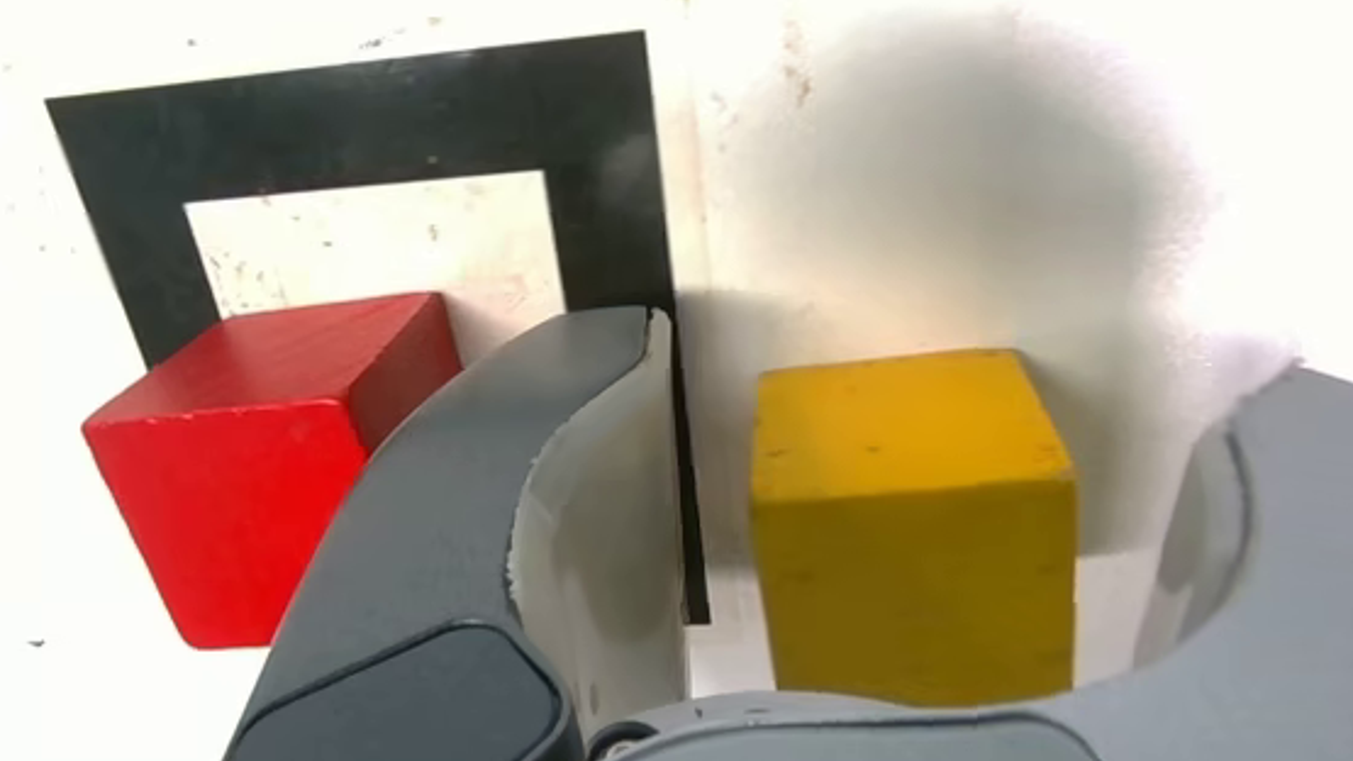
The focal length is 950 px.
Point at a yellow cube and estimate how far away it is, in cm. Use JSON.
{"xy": [912, 525], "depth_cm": 12.0}
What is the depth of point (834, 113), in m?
0.136
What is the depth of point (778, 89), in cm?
13.5
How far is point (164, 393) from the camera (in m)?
0.133
